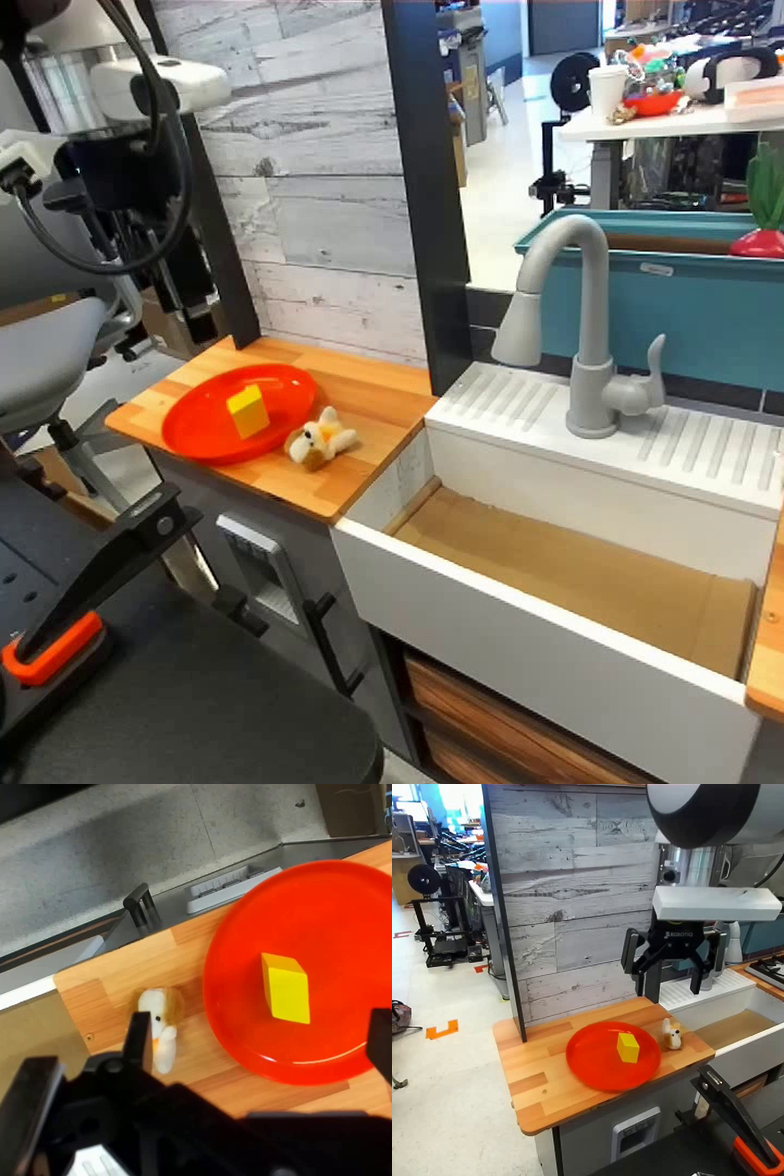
Give me the depth of the yellow cube at x=289, y=996. Answer: 28 cm
Is the surface at x=149, y=1138 further back in the scene than the surface at x=140, y=879? Write 1 for yes and 0 for no. Answer: 0
Compared with the surface at x=318, y=1126, is the surface at x=98, y=1016 closer to the camera? Write 1 for yes and 0 for no. Answer: 0
Answer this for the image: the surface at x=362, y=1107 closer to the camera than the surface at x=287, y=983? Write 1 for yes and 0 for no. Answer: 0
camera to the surface at x=118, y=1043 distance pls Answer: 34 cm
what is distance between the surface at x=118, y=1043 and the surface at x=98, y=1016 Answer: 3 cm
